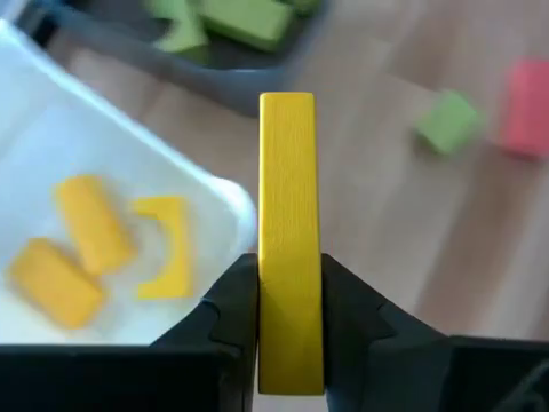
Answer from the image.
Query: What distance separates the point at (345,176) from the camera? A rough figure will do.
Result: Its depth is about 26 cm.
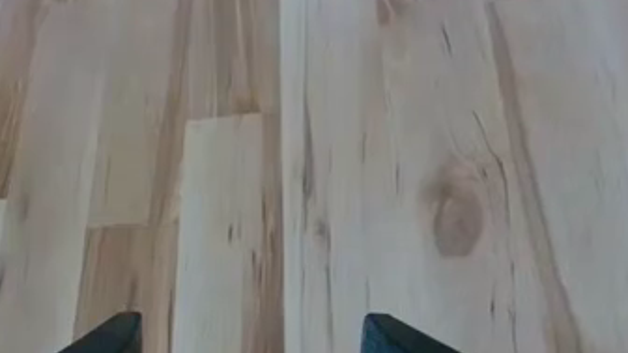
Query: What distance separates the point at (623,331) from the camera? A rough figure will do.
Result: Its depth is about 22 cm.
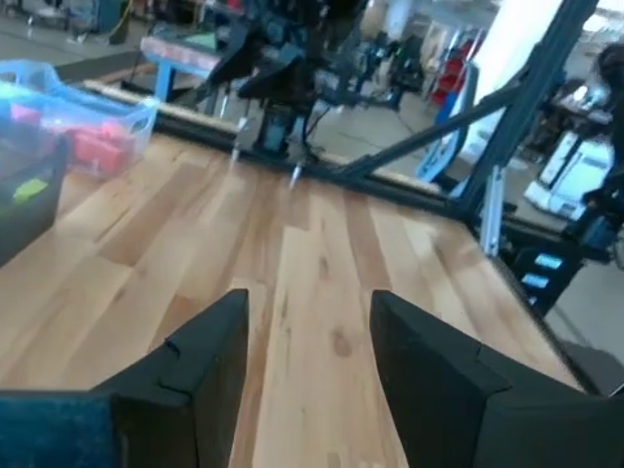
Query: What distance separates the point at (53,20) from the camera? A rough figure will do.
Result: Its depth is about 401 cm.
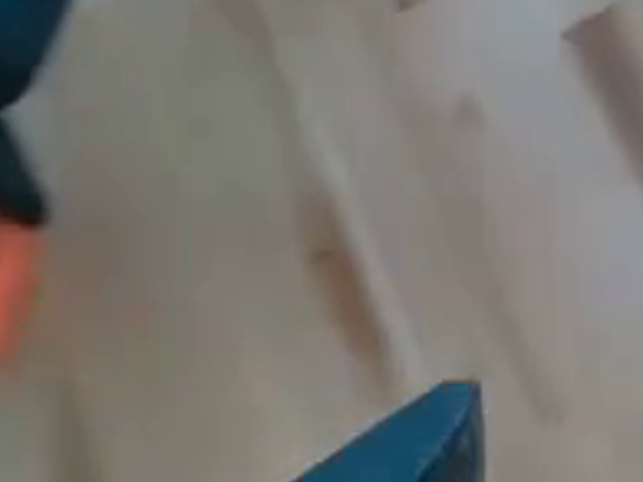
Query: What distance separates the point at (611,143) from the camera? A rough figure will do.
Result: Its depth is about 31 cm.
